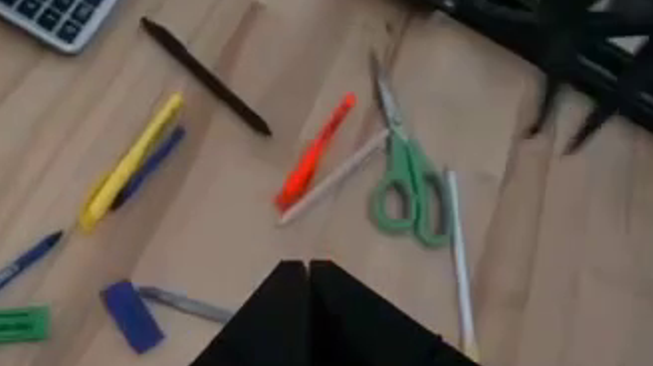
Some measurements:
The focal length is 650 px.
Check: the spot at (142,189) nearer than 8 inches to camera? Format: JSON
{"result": false}

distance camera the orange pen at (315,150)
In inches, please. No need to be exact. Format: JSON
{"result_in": 21}

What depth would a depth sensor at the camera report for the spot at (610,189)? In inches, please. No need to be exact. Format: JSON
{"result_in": 26}

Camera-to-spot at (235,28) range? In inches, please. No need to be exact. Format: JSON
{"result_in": 22}

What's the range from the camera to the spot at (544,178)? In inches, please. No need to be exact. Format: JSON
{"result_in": 25}

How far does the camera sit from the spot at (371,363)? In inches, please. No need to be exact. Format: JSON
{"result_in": 3}

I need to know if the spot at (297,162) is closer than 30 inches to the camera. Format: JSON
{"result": true}

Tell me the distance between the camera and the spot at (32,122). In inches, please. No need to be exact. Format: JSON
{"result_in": 18}

